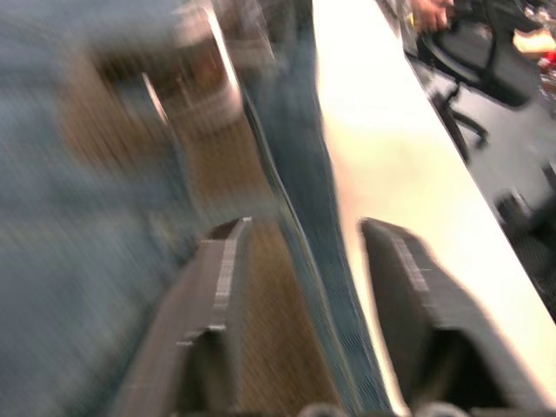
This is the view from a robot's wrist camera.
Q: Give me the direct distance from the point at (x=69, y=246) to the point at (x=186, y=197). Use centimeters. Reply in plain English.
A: The distance from the point at (x=69, y=246) to the point at (x=186, y=197) is 4 centimeters.
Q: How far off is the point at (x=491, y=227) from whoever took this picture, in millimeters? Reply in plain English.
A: In camera coordinates, the point at (x=491, y=227) has a depth of 189 millimeters.
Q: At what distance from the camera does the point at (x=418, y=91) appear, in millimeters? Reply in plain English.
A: The distance between the lens and the point at (x=418, y=91) is 266 millimeters.
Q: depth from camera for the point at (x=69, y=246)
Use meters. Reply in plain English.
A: The camera is separated from the point at (x=69, y=246) by 0.10 meters.
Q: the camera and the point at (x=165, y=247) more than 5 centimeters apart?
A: Yes.
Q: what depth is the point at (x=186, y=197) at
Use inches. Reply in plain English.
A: Measured from the camera, the point at (x=186, y=197) is 5 inches away.
